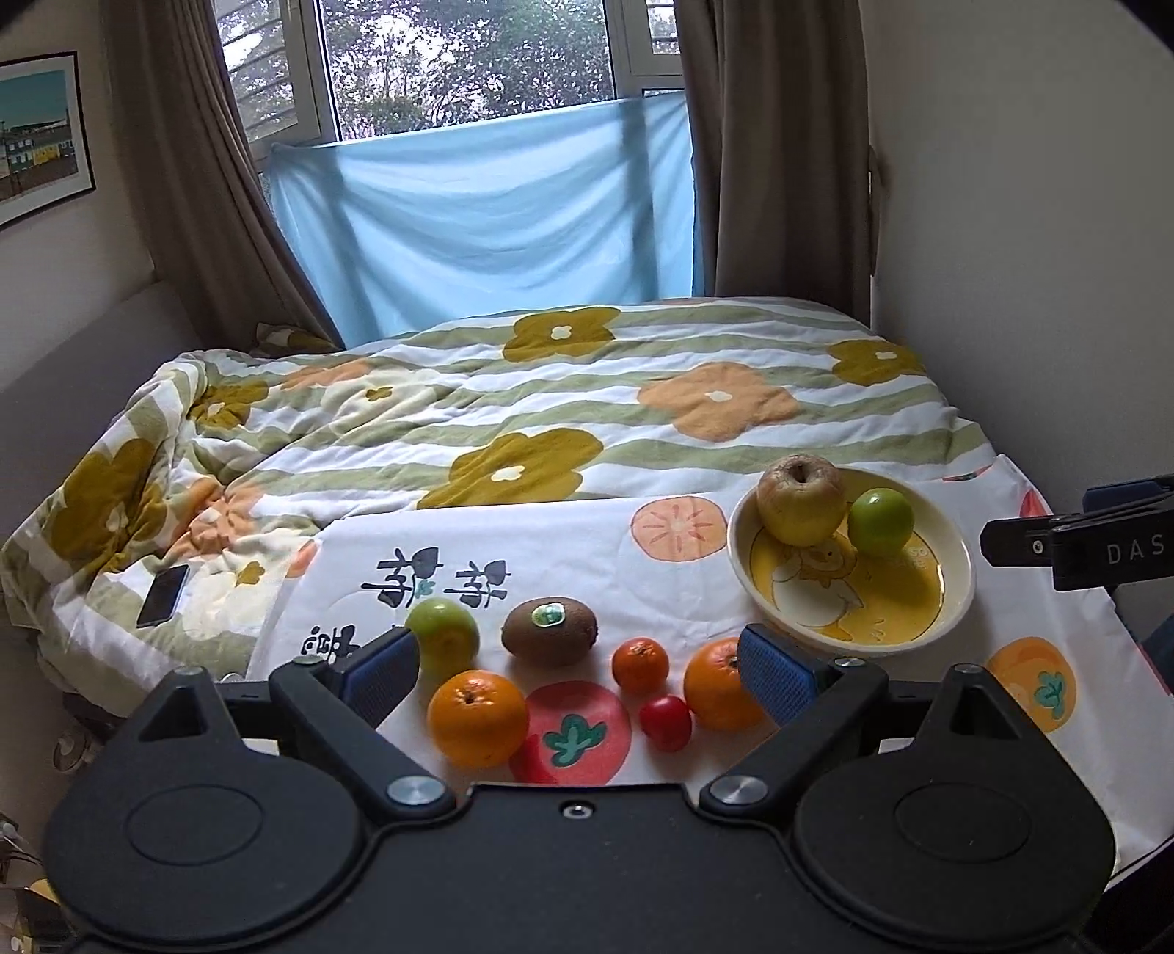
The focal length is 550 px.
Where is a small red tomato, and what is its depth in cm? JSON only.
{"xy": [666, 722], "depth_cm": 29.8}
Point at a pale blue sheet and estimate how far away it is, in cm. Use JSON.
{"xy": [483, 219], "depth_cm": 146.4}
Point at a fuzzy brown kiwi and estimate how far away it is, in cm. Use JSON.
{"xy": [549, 630], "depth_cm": 34.6}
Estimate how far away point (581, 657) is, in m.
0.354
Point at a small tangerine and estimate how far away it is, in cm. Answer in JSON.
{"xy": [640, 664], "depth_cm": 32.7}
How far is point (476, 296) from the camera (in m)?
1.604
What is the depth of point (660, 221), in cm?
148.5
